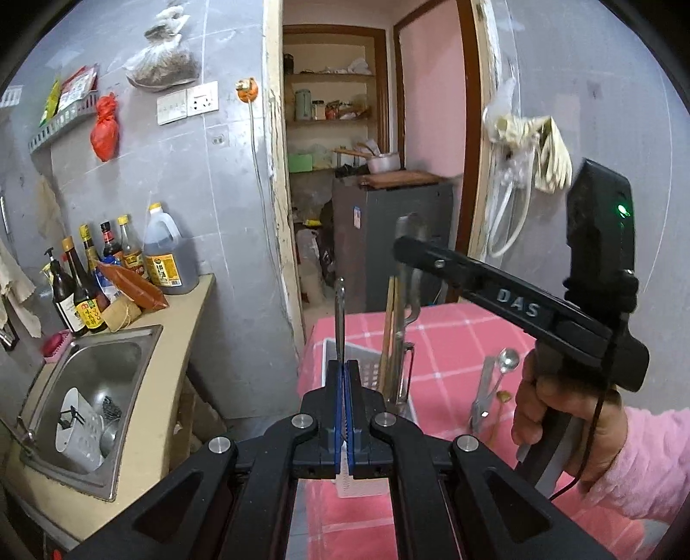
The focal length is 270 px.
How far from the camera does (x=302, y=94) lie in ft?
4.741

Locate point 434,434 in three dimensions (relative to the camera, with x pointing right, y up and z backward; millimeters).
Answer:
(130, -187, -321)

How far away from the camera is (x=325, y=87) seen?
1494 mm

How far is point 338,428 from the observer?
0.248ft

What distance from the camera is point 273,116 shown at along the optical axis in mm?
545

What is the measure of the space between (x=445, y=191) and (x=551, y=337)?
128.1cm

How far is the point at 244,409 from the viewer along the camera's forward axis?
1077mm

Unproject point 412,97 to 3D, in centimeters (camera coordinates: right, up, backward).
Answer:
(45.8, 130.8, -129.9)

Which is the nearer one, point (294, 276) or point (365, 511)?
point (365, 511)

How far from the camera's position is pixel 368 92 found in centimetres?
156.5

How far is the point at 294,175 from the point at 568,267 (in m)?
1.765

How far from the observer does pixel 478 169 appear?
777 millimetres

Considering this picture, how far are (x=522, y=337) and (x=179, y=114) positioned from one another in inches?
37.23

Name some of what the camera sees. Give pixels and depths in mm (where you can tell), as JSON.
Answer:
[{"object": "knife", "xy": [483, 392], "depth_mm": 366}, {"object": "white perforated utensil basket", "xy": [365, 369]}, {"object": "spoon", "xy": [504, 362], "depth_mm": 400}, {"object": "steel sink", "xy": [86, 387]}, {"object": "thin metal utensil handle", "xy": [340, 318]}, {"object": "pink checked table", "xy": [453, 339], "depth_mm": 459}]

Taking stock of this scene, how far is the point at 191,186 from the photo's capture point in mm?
573

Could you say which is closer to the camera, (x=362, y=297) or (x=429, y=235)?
(x=429, y=235)

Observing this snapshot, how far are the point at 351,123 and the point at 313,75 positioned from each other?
495 mm

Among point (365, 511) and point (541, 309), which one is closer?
point (541, 309)
